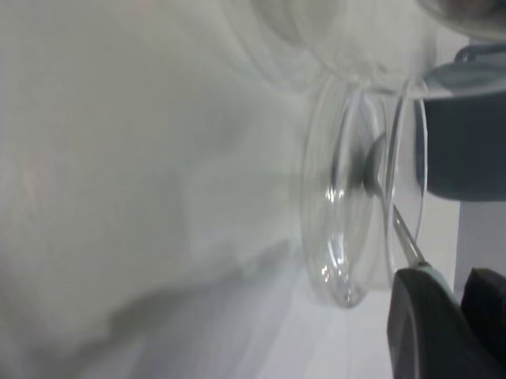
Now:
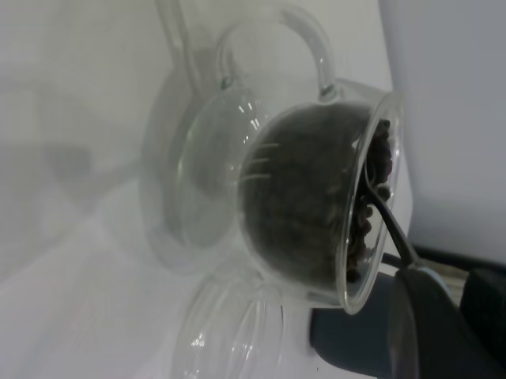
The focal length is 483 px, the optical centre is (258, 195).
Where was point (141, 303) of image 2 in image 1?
[222, 161]
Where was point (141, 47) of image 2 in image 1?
out of view
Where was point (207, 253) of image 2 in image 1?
[296, 63]
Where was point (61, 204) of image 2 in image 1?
out of view
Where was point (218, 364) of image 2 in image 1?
[337, 227]
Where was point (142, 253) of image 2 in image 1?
[200, 66]
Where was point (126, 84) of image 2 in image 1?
out of view
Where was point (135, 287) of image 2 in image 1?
[206, 133]
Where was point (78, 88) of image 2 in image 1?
out of view
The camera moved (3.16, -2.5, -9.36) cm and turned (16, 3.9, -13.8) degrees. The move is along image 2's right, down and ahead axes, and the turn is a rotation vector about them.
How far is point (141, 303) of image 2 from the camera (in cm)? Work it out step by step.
Same point in image 1: (222, 161)
Lens distortion: small
Corrected for the turn = (222, 161) rotated by (-16, -3.9, 13.8) degrees = (181, 284)
Disparity in x = 181 − 141 = 40 px
Pixels from centre = 181 − 258 = -77 px
Depth = (focal length × move right − pixels from centre × move ahead) / disparity = (483 × 3.16 − (-77) × (-9.36)) / 40 = (1526.28 − 720.72) / 40 = 805.56 / 40 = 20.1 cm
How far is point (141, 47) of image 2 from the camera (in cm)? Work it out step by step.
Same point in image 1: out of view, so can't triangulate
Depth by eye ≈ 17.8 cm
